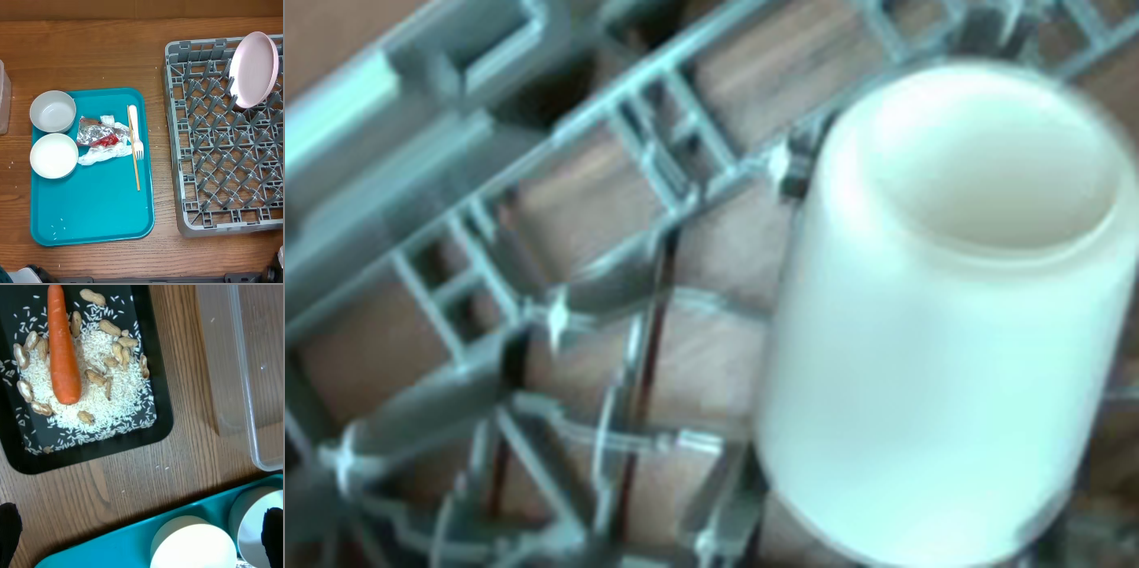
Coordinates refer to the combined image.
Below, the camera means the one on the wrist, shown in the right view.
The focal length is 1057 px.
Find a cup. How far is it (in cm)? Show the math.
Location: (949, 326)
Endpoints: (785, 264), (1113, 358)
Apparent size = sqrt((1113 - 785)^2 + (358 - 264)^2) = 341 px
Actual size ≈ 6.0 cm
Depth = focal length * actual size / apparent size = 1057 * 6.0 / 341 = 18.6 cm
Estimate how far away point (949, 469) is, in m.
0.185
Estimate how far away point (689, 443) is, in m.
0.289
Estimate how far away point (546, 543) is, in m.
0.285
